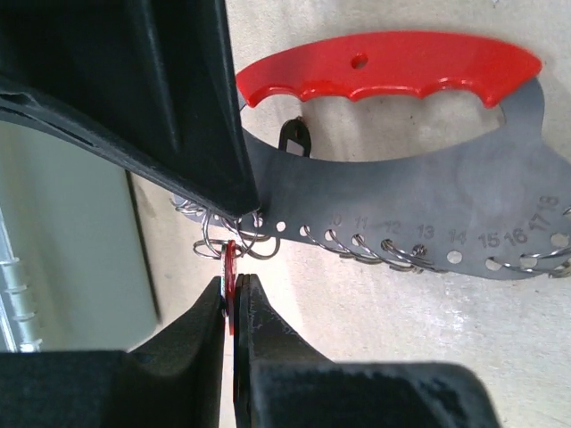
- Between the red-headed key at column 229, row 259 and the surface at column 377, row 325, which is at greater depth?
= surface at column 377, row 325
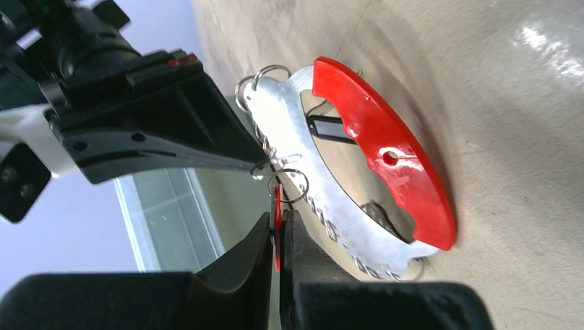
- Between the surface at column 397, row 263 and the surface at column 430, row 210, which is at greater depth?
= surface at column 397, row 263
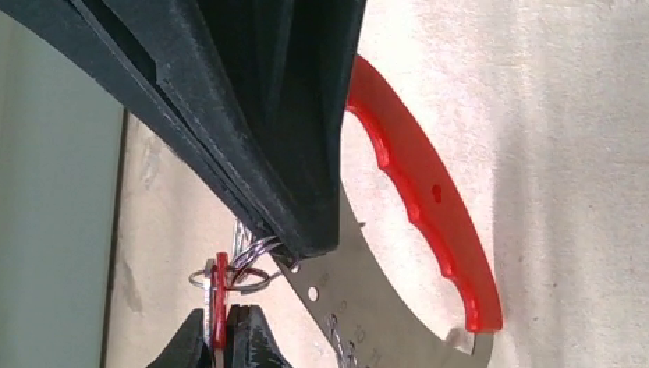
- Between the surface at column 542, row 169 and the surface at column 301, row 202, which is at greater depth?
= surface at column 542, row 169
